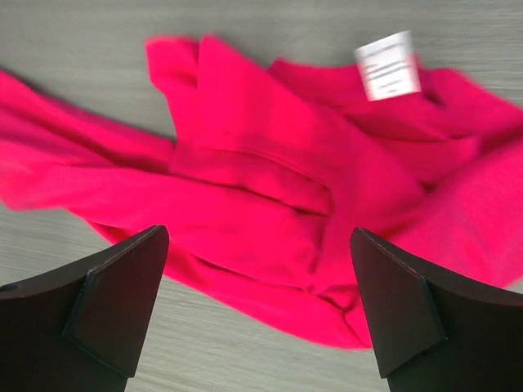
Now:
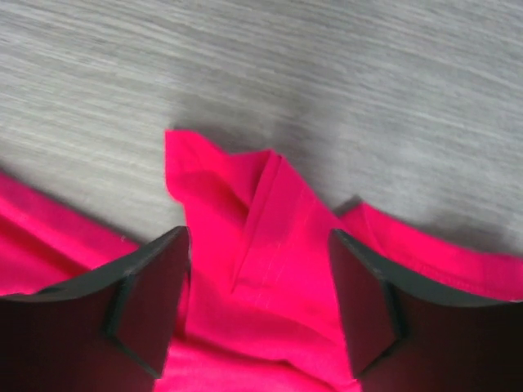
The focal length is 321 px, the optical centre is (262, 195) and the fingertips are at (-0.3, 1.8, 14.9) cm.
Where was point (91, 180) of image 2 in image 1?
[107, 93]
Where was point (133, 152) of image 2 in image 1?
[131, 66]
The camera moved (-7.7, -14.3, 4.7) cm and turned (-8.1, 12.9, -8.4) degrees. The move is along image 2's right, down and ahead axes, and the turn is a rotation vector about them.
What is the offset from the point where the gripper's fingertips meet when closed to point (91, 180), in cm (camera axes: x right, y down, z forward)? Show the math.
In image 1: (107, 93)
Lens distortion: small
Corrected for the turn = (107, 93) rotated by (8.1, -12.9, 8.4) degrees = (15, -14)
Shift in y = -14 - 180 = -194 px
Pixels from centre = -14 - 195 = -209 px
Depth = (focal length · move down - pixels from centre · move ahead) / shift = (321 · (-14.3) - (-209) · 4.7) / (-194) = (-4590.3 - (-982.3)) / (-194) = -3608 / (-194) = 18.6 cm
Right of the camera = (x - centre x) · depth / focal length = (91 - 262) · 18.6 / 321 = -9.9 cm
Down from the camera = (y - centre y) · depth / focal length = (180 - 195) · 18.6 / 321 = -0.9 cm
Offset = (right, down, depth) - fingertips = (-9.9, -0.9, 18.6) - (-0.3, 1.8, 14.9) = (-9.6, -2.7, 3.7) cm
Between the fingers? no
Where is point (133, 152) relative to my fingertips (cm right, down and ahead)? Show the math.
In image 1: (131, 66)
Lens distortion: small
Corrected for the turn = (131, 66) rotated by (8.1, -12.9, 8.4) degrees = (51, -40)
Shift in y = -40 - 152 = -192 px
Pixels from centre = -40 - 195 = -235 px
Depth = (focal length · move down - pixels from centre · move ahead) / shift = (321 · (-14.3) - (-235) · 4.7) / (-192) = (-4590.3 - (-1104.5)) / (-192) = -3485.8 / (-192) = 18.2 cm
Right of the camera = (x - centre x) · depth / focal length = (133 - 262) · 18.2 / 321 = -7.3 cm
Down from the camera = (y - centre y) · depth / focal length = (152 - 195) · 18.2 / 321 = -2.4 cm
Offset = (right, down, depth) - fingertips = (-7.3, -2.4, 18.2) - (-0.3, 1.8, 14.9) = (-7.0, -4.2, 3.3) cm
Between the fingers? no
